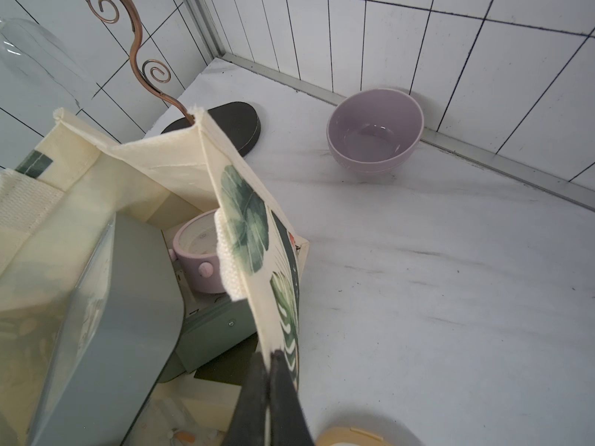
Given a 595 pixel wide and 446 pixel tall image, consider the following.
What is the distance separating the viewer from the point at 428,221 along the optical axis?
13.35 inches

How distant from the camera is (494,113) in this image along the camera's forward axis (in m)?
0.33

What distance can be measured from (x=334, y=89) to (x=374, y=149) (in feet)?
0.51

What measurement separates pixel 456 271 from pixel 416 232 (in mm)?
58

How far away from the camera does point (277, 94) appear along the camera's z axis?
0.49 meters

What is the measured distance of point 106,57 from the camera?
0.44 metres

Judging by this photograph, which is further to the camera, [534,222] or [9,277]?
[534,222]

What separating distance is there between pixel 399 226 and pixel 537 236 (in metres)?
0.14

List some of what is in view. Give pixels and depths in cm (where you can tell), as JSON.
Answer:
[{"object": "lilac bowl", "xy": [375, 131], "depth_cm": 38.1}, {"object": "wine glass", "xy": [33, 50]}, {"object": "small pink round clock", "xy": [197, 255], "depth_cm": 18.6}]

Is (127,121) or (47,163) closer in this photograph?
(47,163)

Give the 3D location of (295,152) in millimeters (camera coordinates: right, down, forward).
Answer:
(-7, -111, 423)

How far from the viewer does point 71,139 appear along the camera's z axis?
157 mm

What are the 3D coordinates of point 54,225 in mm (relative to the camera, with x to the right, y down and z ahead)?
(-190, 2, 174)

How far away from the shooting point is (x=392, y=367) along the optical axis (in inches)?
11.28

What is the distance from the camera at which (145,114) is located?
541 mm

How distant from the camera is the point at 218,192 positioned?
98 mm

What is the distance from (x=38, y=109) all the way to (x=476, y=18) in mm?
650

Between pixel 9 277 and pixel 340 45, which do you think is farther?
pixel 340 45
